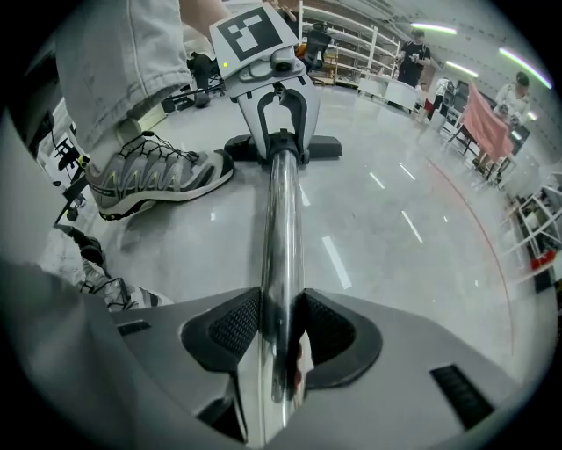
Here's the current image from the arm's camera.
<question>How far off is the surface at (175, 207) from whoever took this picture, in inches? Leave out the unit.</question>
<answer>8.0</answer>
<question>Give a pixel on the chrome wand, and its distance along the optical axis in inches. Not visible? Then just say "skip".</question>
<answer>(282, 236), 4.4 inches</answer>
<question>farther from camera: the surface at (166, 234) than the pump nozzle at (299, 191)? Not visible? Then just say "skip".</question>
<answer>skip</answer>
